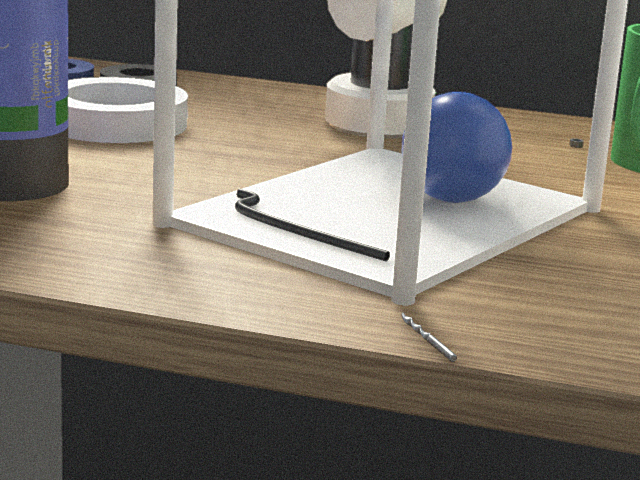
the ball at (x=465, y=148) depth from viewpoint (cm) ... 81.7
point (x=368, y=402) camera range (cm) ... 65.1
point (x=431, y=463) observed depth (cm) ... 150.4
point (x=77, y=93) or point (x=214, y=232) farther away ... point (x=77, y=93)
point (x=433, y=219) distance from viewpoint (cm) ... 82.3
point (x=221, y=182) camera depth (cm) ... 89.5
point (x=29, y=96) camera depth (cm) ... 81.5
